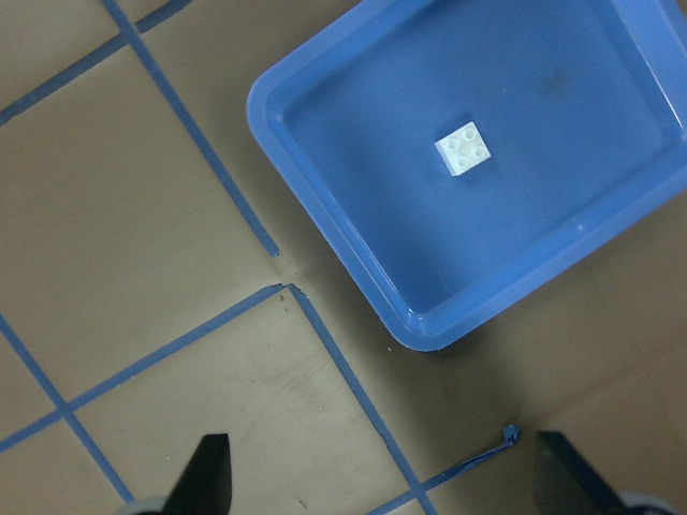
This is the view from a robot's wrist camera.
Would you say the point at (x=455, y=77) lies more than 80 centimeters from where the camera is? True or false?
false
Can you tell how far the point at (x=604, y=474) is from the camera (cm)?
47.8 centimeters
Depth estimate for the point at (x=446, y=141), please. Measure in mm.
405 millimeters
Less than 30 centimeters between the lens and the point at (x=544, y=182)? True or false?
false
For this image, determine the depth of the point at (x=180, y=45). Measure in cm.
40.8 centimeters
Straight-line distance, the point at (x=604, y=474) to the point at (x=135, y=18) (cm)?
58.7 centimeters
